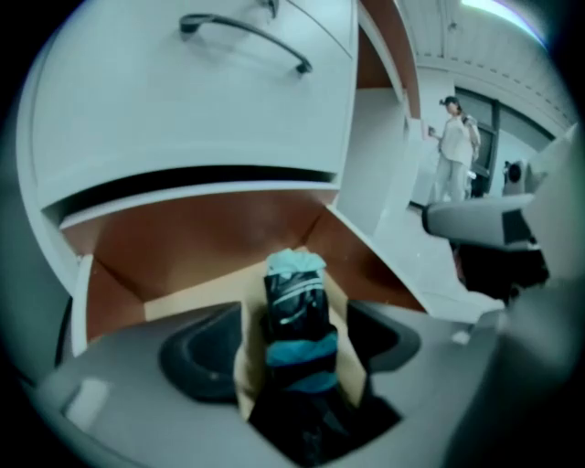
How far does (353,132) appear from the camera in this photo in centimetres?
55.0

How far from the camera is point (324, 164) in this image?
160 mm

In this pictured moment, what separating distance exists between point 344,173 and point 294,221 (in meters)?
0.610

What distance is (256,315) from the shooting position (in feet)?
0.493

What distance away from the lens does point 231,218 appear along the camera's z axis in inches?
4.53

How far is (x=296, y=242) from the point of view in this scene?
0.774ft

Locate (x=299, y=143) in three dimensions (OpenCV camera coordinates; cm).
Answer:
(0.5, -8.9, 12.2)

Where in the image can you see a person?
(454, 151)

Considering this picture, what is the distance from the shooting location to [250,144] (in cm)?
9.2

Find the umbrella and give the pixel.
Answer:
(294,315)

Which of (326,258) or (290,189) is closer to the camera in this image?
(290,189)

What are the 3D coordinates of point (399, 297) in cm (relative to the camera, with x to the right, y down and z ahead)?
(13.5, 8.2, 14.1)

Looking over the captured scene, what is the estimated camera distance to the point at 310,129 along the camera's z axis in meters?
0.123

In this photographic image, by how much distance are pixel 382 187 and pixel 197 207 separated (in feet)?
2.268

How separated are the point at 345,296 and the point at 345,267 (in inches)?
2.01

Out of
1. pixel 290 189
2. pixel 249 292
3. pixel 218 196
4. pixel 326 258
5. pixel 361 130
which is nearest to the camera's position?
pixel 218 196

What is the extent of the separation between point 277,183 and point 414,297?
206mm

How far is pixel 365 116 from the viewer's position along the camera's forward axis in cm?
48.5
